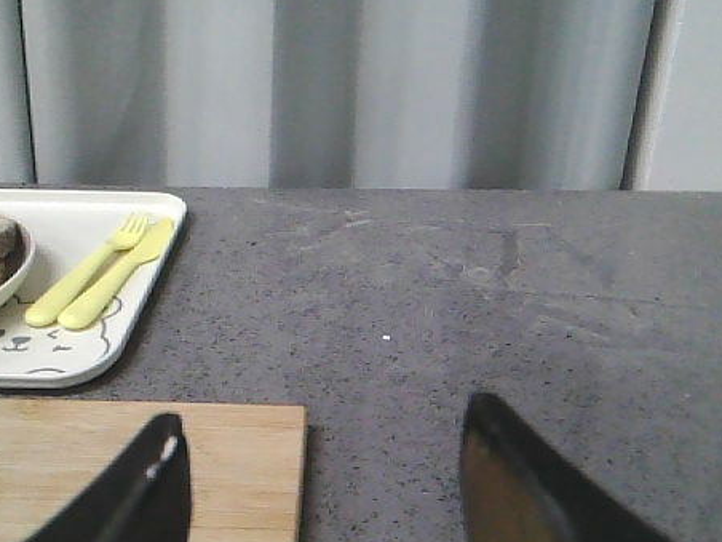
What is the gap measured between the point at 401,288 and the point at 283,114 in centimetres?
23.7

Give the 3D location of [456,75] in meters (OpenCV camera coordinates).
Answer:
(0.083, -0.170, 0.688)

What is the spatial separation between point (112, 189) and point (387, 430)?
39.5 cm

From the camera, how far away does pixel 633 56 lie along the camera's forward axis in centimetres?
68.2

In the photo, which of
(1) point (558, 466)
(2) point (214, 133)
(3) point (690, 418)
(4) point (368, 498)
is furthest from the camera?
(2) point (214, 133)

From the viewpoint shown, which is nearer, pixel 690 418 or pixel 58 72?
pixel 690 418

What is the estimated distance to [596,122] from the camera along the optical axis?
27.97 inches

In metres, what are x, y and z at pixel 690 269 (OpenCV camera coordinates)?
(0.241, -0.002, 0.595)

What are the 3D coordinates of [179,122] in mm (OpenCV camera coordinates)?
(-171, -140, 731)

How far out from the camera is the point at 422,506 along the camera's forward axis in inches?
14.91

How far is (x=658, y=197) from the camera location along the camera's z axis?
711 millimetres

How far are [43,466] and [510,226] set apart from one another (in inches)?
16.37

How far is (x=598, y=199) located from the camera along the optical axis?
2.326 ft

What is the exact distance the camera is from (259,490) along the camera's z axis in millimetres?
362

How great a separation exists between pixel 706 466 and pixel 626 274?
200mm

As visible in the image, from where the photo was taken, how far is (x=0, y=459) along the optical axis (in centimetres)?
37.2

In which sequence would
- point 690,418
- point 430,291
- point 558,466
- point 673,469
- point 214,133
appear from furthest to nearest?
point 214,133 > point 430,291 > point 690,418 > point 673,469 > point 558,466

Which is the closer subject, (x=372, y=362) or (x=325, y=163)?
(x=372, y=362)

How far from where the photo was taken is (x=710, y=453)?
16.57 inches

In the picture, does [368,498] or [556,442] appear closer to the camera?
[368,498]

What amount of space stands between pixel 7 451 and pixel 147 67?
1.410 ft

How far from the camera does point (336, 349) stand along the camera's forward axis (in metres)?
0.490

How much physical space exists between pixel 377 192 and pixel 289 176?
0.293ft
